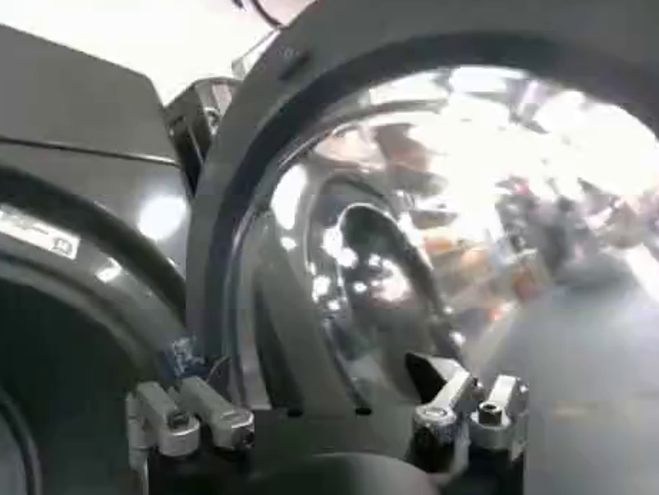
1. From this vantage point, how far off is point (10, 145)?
Approximately 0.410 meters.
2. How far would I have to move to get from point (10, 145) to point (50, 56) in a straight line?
0.130 meters
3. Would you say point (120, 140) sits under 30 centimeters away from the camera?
Nope
